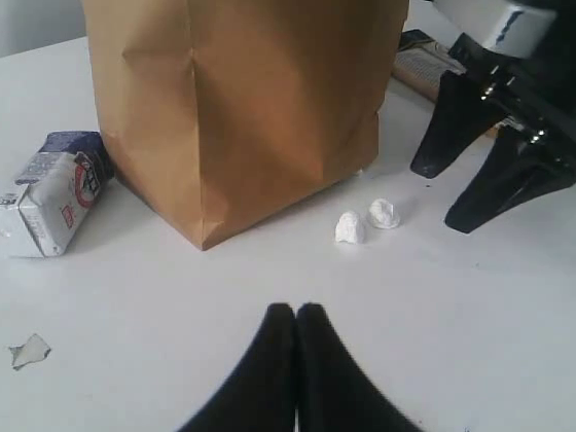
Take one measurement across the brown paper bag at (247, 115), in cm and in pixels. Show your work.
Physical size: about 21.6 cm
Edges: (98, 115), (378, 115)
Apparent size = 378 - 98 = 280 px
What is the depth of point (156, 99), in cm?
31.3
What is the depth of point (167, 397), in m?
0.276
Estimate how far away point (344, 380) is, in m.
0.083
